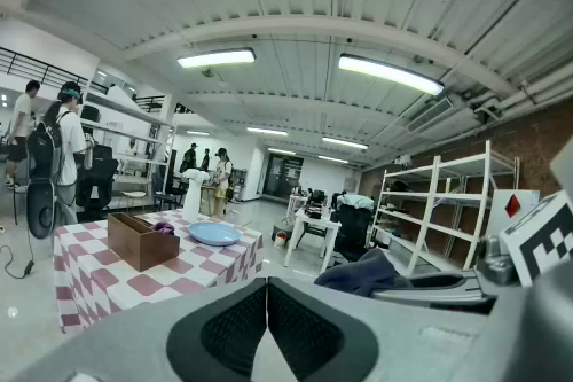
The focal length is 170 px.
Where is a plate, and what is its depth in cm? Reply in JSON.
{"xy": [214, 234], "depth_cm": 82.6}
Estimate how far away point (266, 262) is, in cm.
236.4
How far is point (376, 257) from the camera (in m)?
0.16
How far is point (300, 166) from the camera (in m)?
5.32
